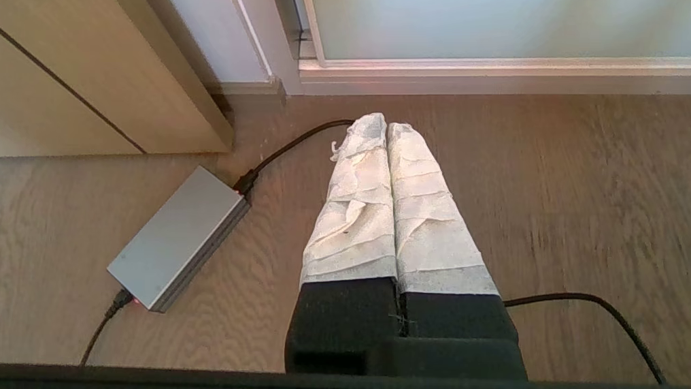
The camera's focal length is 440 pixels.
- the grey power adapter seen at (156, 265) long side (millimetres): 205
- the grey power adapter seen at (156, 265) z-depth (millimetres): 646
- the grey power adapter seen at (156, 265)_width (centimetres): 10.6
